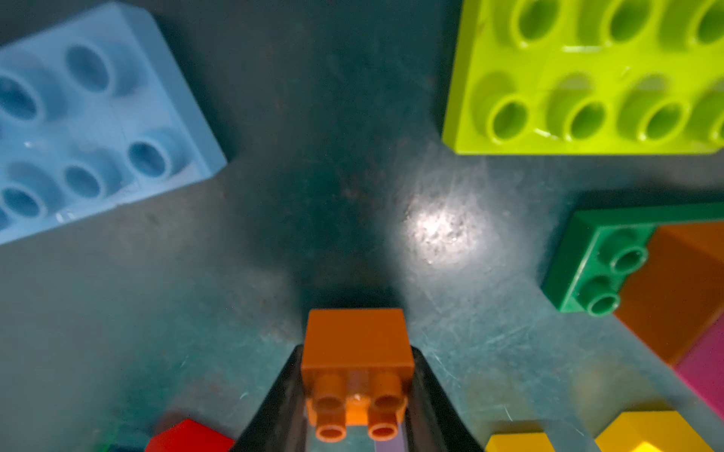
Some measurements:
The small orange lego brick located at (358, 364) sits 0.023 m from the gripper's fingertips.
